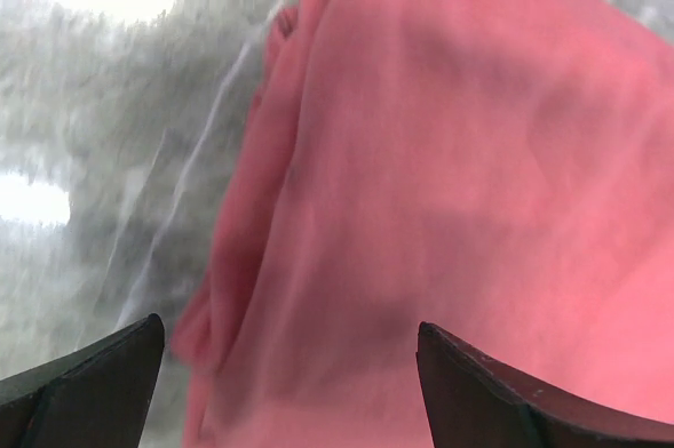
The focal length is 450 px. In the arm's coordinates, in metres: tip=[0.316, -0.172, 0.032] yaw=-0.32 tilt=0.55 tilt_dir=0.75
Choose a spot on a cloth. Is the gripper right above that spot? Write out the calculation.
Cloth: at (457, 165)
Where the gripper would land: (285, 324)
Offset right in the image ~ 0.059 m
Offset up in the image ~ 0.052 m
Image right, in the arm's axes = (cos(yaw), sin(yaw)) = (cos(-0.32), sin(-0.32)) = (0.949, -0.315)
Image up, in the arm's axes = (-sin(yaw), cos(yaw)) = (0.315, 0.949)
Move = offset right * image right + offset up * image up = 0.059 * (0.949, -0.315) + 0.052 * (0.315, 0.949) = (0.072, 0.031) m
Goal = tip + move = (0.316, -0.172) + (0.072, 0.031) = (0.388, -0.141) m
Length of the move = sqrt(0.072**2 + 0.031**2) = 0.078 m
Lined up (within 0.02 m)? 0.078 >= 0.02, so no
